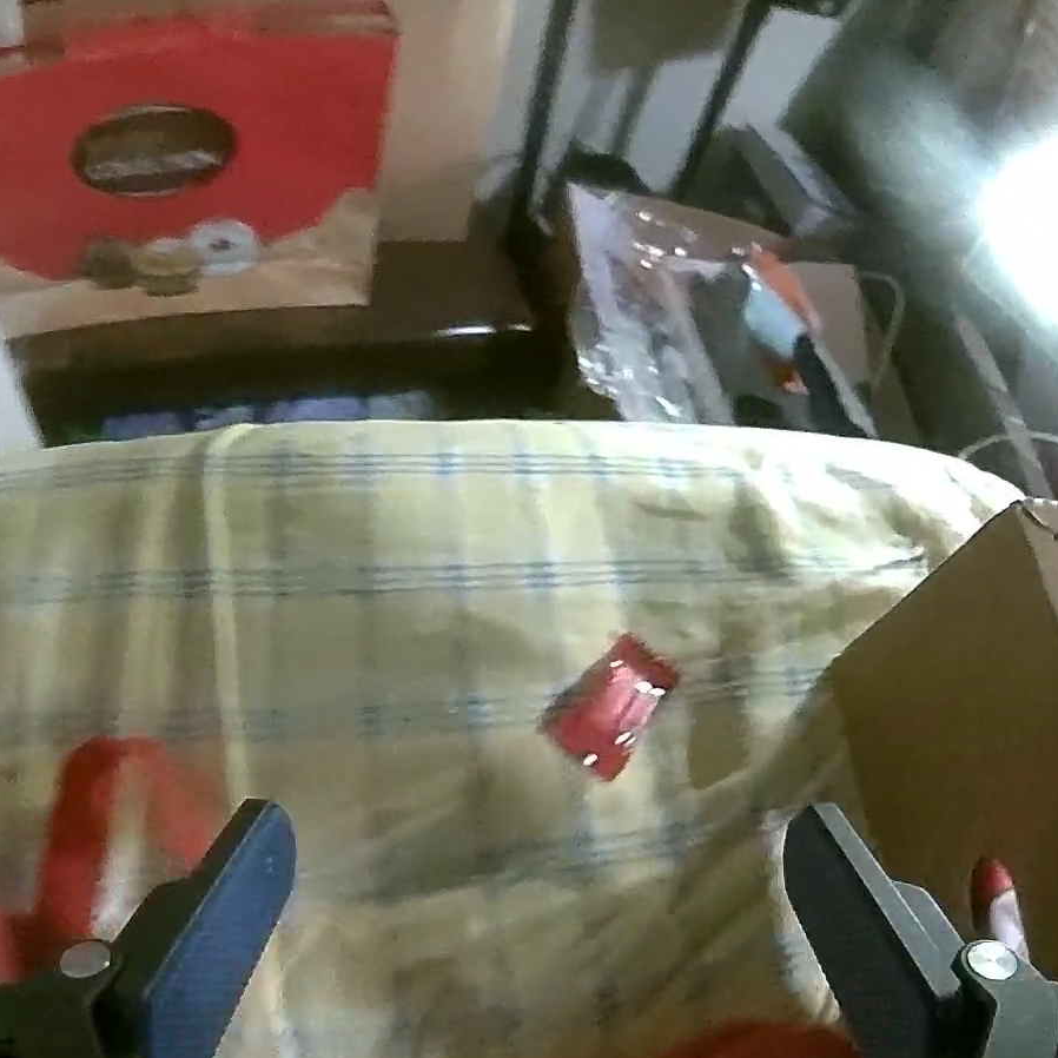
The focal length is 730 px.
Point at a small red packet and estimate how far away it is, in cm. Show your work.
Location: (612, 705)
Edge pixels: (578, 677), (644, 729)
Apparent span = sqrt((644 - 578)^2 + (729 - 677)^2) = 84 px
True span ≈ 2.6 cm
Depth = focal length * true span / apparent span = 730 * 2.6 / 84 = 22.6 cm
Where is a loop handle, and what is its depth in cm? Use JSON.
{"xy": [96, 835], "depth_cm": 16.8}
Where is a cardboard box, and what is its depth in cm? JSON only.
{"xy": [957, 744], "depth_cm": 18.3}
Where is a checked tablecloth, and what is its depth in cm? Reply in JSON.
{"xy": [368, 626], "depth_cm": 21.8}
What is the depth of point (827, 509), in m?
0.28
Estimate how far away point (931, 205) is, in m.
0.59
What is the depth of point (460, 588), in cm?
23.1
